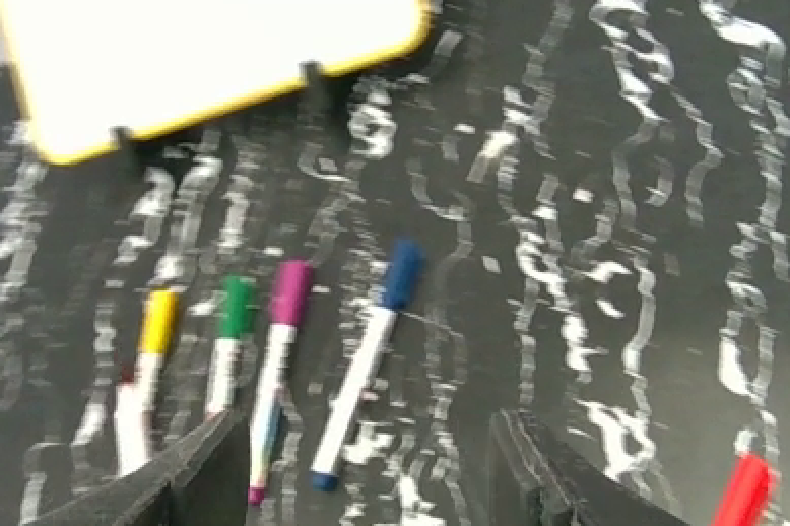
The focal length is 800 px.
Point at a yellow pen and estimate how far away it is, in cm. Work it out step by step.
Location: (159, 313)
Endpoints: (143, 408), (164, 290)
Apparent span = √((164 - 143)² + (408 - 290)²) = 120 px
Physical span ≈ 7.5 cm
Distance from the camera = focal length · physical span / apparent span = 800 · 7.5 / 120 = 50.0 cm
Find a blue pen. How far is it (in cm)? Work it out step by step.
Location: (407, 258)
Endpoints: (319, 489), (414, 244)
Apparent span = √((414 - 319)² + (489 - 244)²) = 263 px
Physical span ≈ 13.9 cm
Distance from the camera = focal length · physical span / apparent span = 800 · 13.9 / 263 = 42.3 cm
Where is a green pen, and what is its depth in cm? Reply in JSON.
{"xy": [236, 309], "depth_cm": 46.8}
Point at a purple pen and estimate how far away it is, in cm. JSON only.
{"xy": [291, 293], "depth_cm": 45.5}
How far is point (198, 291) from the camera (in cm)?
49.8
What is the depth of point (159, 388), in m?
0.478
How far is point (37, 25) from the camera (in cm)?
55.1
